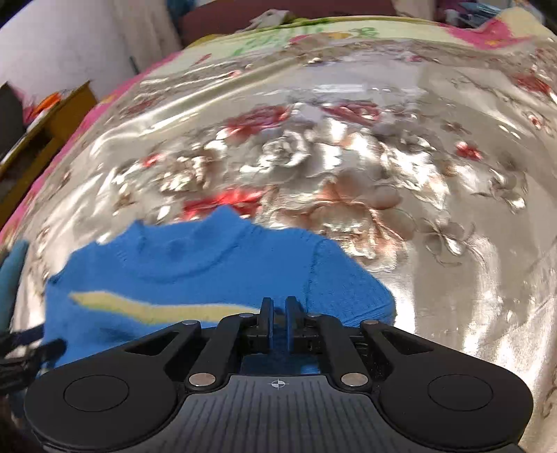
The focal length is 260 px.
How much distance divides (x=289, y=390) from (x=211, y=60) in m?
0.906

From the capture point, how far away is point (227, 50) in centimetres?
72.2

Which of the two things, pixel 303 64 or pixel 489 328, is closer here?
pixel 489 328

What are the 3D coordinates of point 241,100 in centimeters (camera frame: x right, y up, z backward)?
(-6.3, 23.1, -38.3)

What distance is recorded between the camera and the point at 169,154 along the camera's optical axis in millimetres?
331

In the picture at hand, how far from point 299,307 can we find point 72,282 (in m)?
0.277

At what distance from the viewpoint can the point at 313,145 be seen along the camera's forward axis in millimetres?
259

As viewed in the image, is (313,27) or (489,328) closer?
(489,328)

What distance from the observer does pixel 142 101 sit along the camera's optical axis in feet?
1.928

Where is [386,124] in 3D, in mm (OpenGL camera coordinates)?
(120, 130, -253)

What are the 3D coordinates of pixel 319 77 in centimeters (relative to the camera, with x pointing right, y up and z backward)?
(7.0, 28.2, -38.2)

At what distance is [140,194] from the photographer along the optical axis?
0.297 m

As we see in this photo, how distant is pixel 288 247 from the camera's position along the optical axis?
18.4 centimetres

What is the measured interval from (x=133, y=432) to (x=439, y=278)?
0.609ft

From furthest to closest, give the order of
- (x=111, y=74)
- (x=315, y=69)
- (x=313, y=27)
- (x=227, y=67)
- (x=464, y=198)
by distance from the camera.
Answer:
(x=111, y=74) → (x=313, y=27) → (x=227, y=67) → (x=315, y=69) → (x=464, y=198)

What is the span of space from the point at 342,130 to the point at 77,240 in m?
0.369

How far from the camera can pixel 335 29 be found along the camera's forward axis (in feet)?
2.003

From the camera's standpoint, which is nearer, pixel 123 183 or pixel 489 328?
pixel 489 328

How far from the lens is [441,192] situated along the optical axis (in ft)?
0.624

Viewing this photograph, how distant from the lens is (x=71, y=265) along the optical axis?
24.0 cm

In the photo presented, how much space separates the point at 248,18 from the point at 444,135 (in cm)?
190.8

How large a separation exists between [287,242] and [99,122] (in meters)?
0.796

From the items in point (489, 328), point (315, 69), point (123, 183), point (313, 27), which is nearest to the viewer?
point (489, 328)
